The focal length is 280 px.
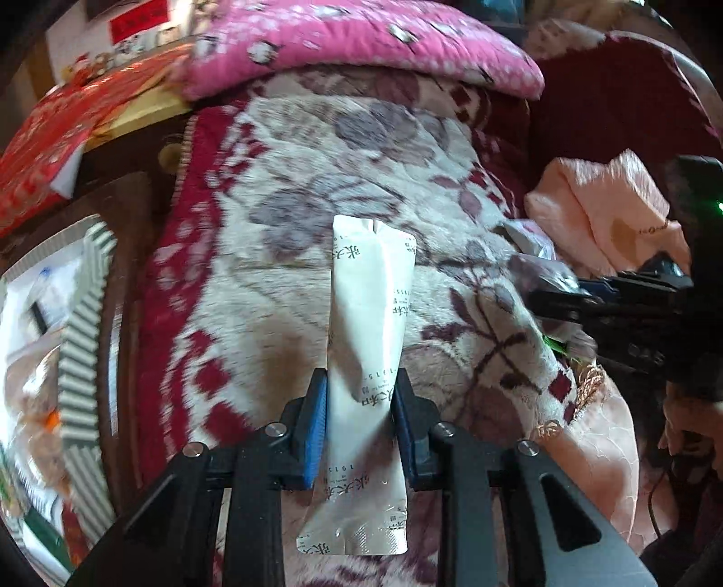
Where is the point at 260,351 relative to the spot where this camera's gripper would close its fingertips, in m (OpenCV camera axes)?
(-0.064, -0.004, 0.037)

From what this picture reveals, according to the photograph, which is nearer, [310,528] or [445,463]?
[445,463]

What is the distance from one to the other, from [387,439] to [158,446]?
0.162 meters

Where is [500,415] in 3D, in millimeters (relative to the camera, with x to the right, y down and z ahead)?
(102, 81, 171)

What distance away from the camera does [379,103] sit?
289 mm

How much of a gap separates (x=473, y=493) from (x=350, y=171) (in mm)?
269

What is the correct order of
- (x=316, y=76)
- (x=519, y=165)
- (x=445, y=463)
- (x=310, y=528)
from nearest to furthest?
(x=445, y=463) < (x=310, y=528) < (x=316, y=76) < (x=519, y=165)

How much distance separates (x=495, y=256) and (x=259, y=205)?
0.704 ft

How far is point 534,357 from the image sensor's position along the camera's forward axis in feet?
0.638

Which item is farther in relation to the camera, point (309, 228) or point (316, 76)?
point (316, 76)

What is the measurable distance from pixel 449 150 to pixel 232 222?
295 mm

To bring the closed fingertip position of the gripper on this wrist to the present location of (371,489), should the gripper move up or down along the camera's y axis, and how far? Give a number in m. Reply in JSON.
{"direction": "down", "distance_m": 0.044}

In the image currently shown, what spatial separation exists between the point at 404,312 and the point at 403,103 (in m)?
0.351

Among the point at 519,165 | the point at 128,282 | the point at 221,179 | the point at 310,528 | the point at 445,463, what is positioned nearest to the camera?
the point at 445,463

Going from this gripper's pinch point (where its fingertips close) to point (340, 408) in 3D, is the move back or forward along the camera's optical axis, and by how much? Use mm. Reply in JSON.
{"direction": "back", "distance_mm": 25}

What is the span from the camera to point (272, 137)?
273 mm

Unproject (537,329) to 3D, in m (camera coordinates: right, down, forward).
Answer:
(0.154, 0.023, 0.206)

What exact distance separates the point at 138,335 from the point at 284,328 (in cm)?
13.2

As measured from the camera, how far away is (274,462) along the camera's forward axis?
6.7 cm

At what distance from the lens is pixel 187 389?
15.4cm

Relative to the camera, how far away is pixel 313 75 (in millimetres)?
281

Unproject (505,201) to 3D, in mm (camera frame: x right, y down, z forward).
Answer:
(184, -130, 301)

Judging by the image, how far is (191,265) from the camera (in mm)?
184

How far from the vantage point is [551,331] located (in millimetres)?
162

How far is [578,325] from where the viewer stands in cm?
14.1

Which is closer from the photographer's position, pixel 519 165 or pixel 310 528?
pixel 310 528

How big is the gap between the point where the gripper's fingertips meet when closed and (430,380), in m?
0.064
